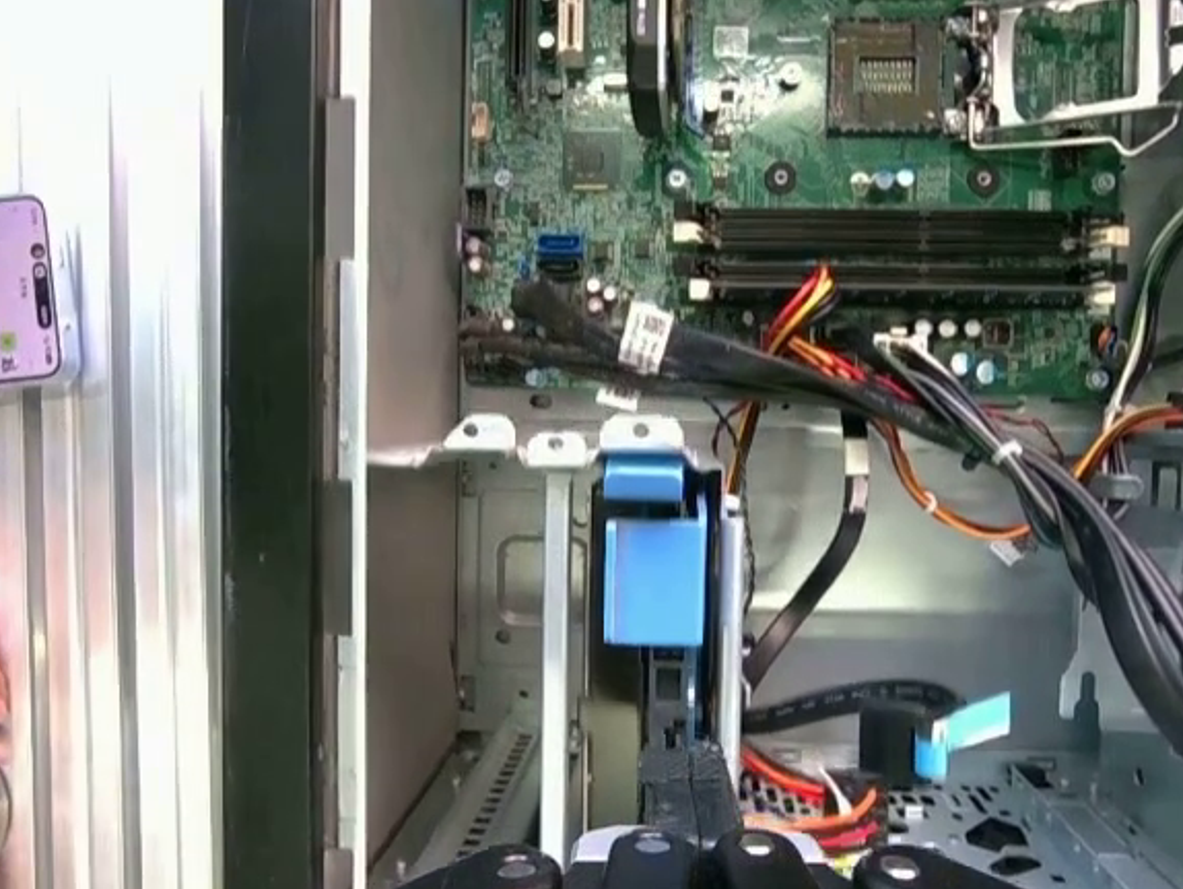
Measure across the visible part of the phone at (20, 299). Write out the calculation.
Actual size ≈ 7.5 cm
Endpoints: (20, 196), (20, 382)
Apparent size = 382 − 196 = 186 px
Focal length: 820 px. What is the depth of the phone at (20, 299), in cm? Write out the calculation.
Depth = focal length × actual size ÷ apparent size = 820 × 7.5 ÷ 186 = 33.1 cm
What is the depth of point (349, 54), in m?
0.162
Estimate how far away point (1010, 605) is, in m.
0.323
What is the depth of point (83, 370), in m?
0.341
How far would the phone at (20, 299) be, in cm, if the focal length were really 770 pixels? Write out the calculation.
Depth = focal length × actual size ÷ apparent size = 770 × 7.5 ÷ 186 = 31.0 cm
